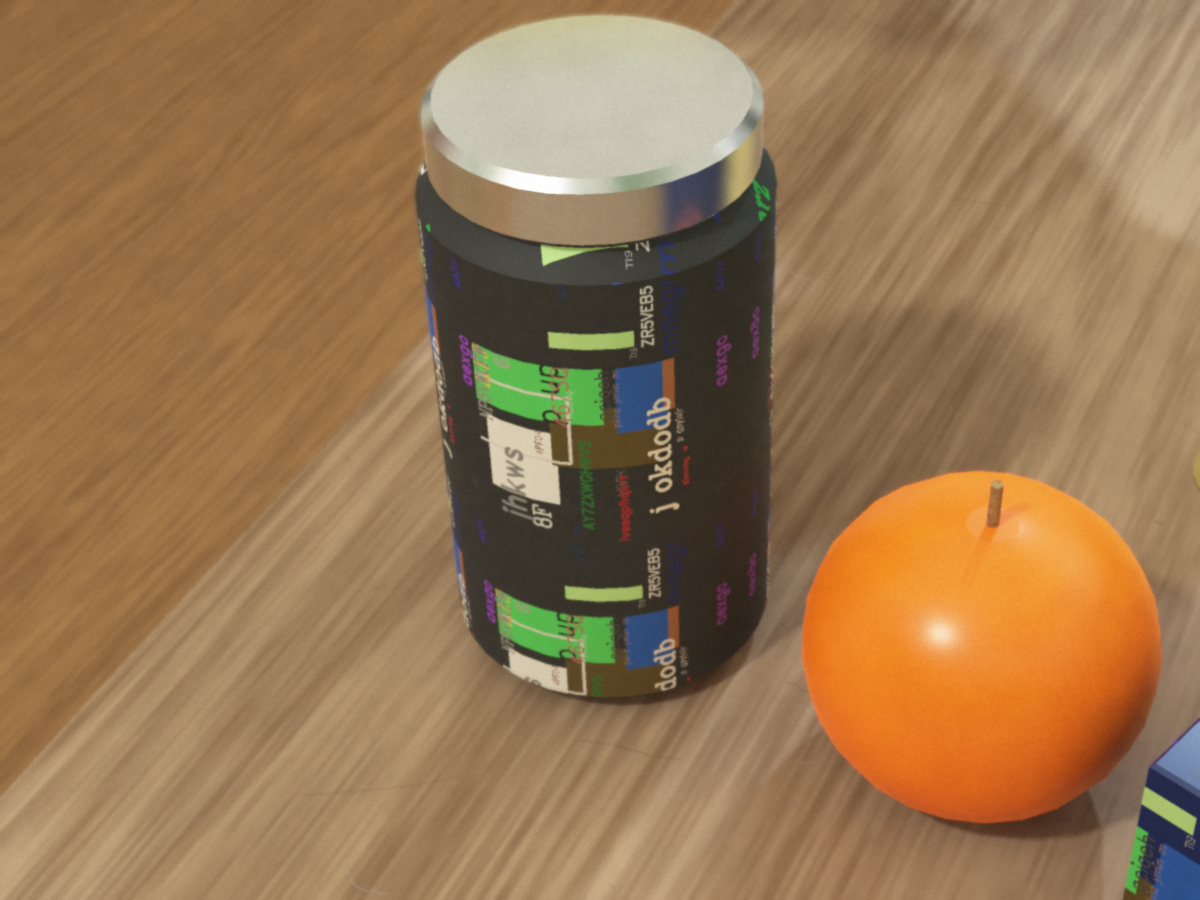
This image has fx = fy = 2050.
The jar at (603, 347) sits 38.8 cm from the camera.
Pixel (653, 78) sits 39.6 cm from the camera.
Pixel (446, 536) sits 50.0 cm from the camera.
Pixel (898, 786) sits 40.4 cm from the camera.
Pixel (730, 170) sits 38.0 cm from the camera.
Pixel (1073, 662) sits 38.5 cm from the camera.
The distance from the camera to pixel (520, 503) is 41.9 cm.
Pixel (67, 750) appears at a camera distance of 45.1 cm.
